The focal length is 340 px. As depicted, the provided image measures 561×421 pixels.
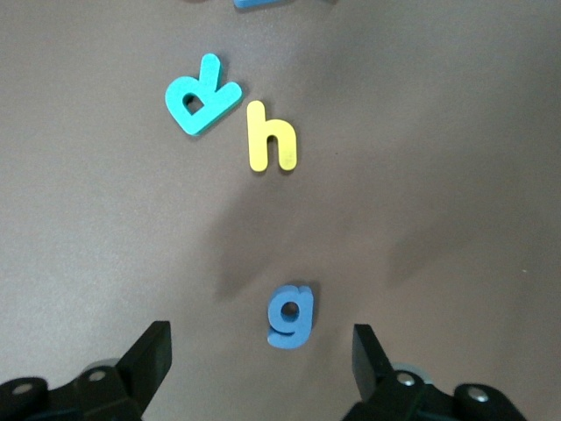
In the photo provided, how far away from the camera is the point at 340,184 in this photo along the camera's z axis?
0.576 feet

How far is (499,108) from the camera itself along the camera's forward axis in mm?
174

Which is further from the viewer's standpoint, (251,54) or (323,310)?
(323,310)

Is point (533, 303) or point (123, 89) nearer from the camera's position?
point (123, 89)

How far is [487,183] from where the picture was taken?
0.589 feet

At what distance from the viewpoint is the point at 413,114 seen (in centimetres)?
17.2

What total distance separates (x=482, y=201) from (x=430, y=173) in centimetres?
3.3

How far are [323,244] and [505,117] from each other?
0.378 ft

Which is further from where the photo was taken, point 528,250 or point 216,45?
point 528,250

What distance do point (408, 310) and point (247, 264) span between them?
0.306 ft

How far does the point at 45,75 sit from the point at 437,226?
21.0 centimetres

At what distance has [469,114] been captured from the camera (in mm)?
174

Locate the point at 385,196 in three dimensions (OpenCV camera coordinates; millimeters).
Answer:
(53, -10, 178)

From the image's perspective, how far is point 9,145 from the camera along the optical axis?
0.164 metres

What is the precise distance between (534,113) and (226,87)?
0.158 m

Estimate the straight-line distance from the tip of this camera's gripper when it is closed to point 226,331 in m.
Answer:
0.029

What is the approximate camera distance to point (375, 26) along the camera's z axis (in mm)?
165

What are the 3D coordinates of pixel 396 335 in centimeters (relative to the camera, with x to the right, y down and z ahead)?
(6.4, 6.8, 19.0)

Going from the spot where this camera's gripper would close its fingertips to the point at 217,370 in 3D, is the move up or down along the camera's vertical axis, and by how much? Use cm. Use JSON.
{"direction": "down", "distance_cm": 2.5}

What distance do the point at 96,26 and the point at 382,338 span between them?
0.215 metres

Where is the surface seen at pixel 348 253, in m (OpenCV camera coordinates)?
(0.035, 0.021, 0.181)

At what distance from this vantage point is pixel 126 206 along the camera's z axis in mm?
171

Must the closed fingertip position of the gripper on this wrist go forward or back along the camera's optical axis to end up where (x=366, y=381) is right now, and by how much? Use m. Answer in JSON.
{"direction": "back", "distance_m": 0.039}

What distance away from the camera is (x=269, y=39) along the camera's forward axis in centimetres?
16.3

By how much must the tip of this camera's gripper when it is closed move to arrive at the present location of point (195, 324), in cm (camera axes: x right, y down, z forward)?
(-3.7, -0.2, 1.9)
